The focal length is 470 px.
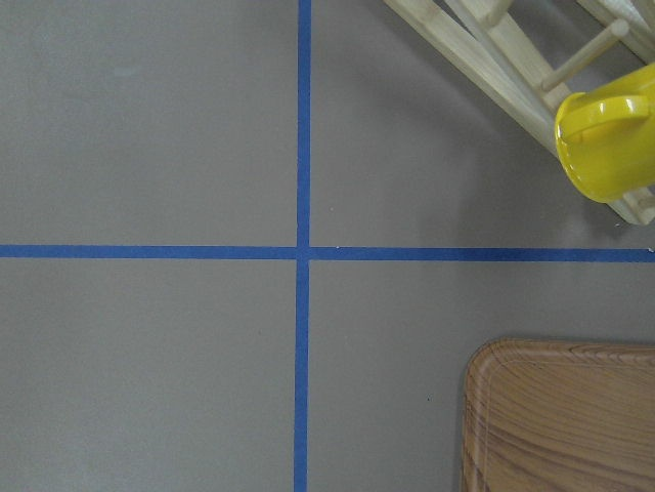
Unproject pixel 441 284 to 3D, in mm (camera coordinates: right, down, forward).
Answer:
(87, 28, 364)

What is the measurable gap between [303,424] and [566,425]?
0.634ft

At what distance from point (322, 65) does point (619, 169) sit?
220 millimetres

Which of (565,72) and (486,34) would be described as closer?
(565,72)

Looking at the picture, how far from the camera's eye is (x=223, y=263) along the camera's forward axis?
0.369 meters

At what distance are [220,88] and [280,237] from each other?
0.125 metres

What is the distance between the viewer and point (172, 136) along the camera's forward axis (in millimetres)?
371

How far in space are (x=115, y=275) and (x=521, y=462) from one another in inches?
13.23

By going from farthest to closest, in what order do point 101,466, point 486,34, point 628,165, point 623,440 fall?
point 101,466 > point 623,440 > point 486,34 > point 628,165

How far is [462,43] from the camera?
35.4 centimetres

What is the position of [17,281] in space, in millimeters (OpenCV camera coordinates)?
(-244, 26, 372)

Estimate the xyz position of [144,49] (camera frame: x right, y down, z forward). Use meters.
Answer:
(-0.144, -0.156, 0.373)

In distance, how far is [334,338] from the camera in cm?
36.5

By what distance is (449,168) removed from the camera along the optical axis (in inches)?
14.40

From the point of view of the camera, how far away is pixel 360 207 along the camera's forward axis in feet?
1.204

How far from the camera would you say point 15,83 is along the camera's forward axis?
0.376m

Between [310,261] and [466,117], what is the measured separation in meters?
0.164

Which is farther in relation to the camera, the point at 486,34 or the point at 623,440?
the point at 623,440

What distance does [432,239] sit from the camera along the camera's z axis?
36.5cm

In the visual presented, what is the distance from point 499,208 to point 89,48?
0.345 m

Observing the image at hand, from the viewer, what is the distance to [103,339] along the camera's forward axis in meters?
0.370

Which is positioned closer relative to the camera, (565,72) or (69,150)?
(565,72)

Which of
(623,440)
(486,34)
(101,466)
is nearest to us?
(486,34)
